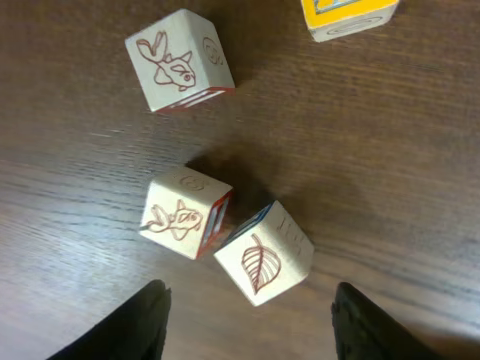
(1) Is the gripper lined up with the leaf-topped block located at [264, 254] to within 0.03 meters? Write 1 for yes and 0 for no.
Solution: 1
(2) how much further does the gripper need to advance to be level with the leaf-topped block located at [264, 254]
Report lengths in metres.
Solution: Approx. 0.040 meters
